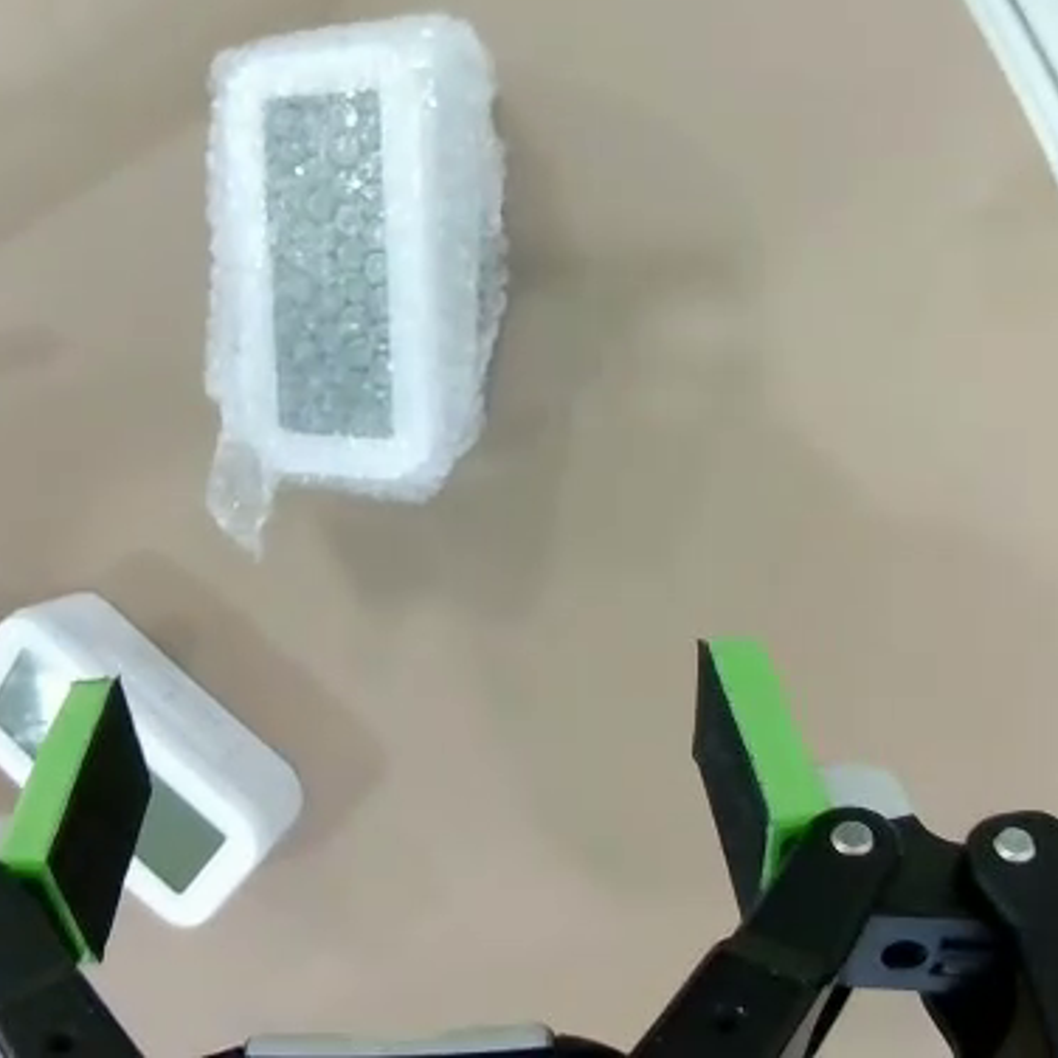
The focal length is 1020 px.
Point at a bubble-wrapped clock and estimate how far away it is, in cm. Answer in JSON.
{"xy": [347, 257], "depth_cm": 31.3}
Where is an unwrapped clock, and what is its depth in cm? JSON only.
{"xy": [218, 766], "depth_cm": 36.3}
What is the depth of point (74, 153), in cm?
41.0
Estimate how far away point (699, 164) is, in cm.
34.2
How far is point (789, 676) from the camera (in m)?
0.34
